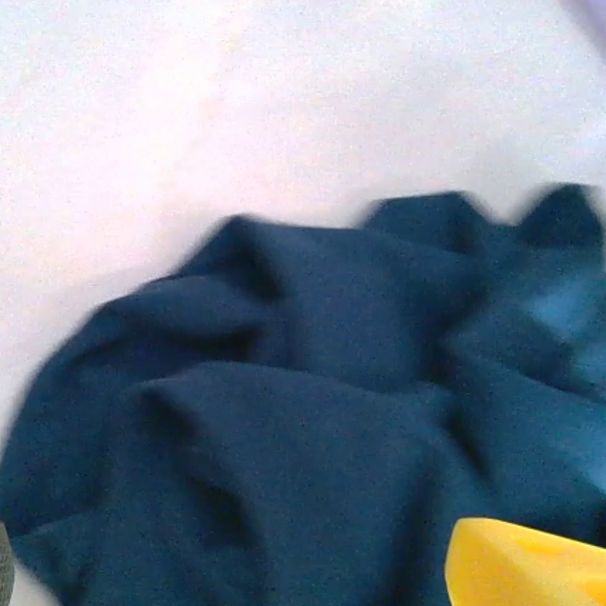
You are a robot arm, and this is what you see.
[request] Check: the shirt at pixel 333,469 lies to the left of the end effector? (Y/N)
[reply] N.
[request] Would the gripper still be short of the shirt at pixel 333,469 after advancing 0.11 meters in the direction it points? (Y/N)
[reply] N.
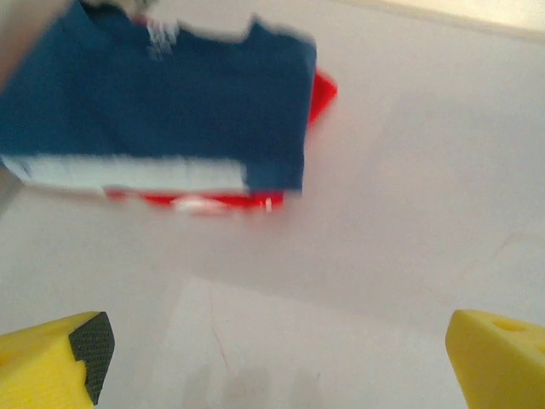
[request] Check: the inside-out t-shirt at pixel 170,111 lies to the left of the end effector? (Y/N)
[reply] Y.
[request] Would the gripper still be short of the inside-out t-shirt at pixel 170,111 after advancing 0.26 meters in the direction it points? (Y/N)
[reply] N.
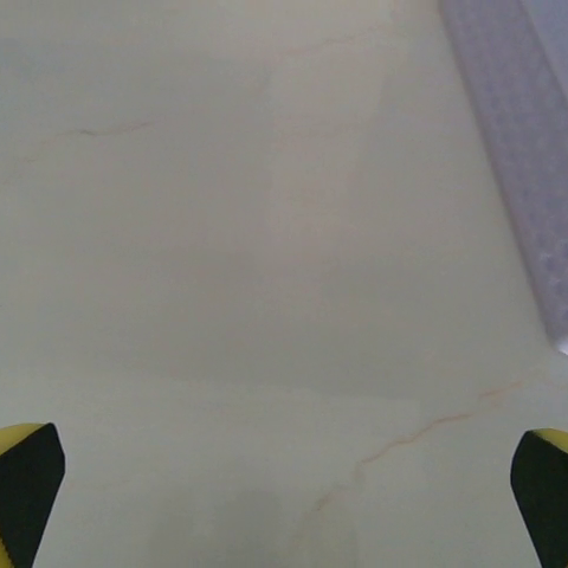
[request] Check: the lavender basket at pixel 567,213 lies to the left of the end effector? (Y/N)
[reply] N.
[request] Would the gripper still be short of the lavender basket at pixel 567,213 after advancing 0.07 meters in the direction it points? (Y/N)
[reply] Y.
